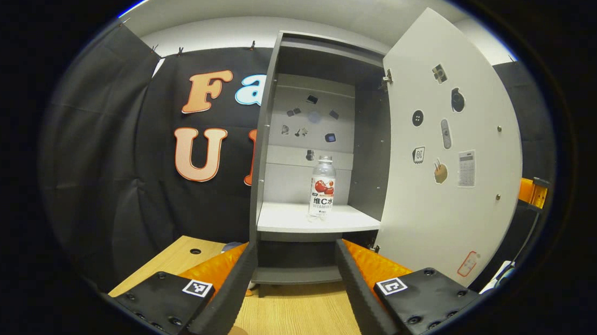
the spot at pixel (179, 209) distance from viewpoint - 78.9 centimeters
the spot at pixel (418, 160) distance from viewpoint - 33.7 centimeters
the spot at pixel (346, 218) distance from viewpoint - 51.1 centimeters
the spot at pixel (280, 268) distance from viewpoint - 49.9 centimeters
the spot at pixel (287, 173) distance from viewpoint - 70.4 centimeters
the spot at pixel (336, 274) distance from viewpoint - 47.2 centimeters
